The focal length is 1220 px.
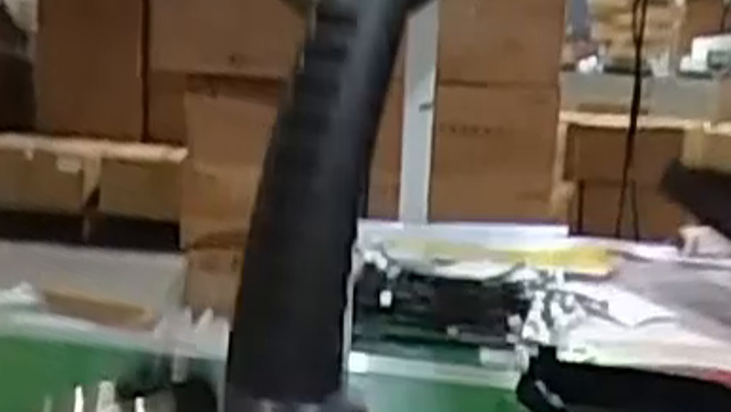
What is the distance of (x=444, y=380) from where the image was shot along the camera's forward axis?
1055 millimetres

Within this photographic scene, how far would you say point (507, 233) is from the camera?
1.682m

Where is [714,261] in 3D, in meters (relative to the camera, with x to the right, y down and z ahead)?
(0.469, 0.074, 1.621)

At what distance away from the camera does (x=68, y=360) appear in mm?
1066

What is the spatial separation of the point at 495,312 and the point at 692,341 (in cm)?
20.2

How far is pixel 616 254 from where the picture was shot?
155.4cm

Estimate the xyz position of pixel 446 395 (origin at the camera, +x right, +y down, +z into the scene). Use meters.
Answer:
(0.068, 0.158, 1.003)

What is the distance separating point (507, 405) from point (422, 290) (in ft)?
0.976

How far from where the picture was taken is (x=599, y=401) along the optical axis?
0.954m

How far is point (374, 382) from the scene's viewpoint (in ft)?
3.392

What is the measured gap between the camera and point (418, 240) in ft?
5.261

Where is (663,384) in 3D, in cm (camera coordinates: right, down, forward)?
(24.2, 14.4, 97.4)

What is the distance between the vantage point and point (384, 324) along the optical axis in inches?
47.17

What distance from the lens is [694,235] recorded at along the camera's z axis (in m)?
1.707
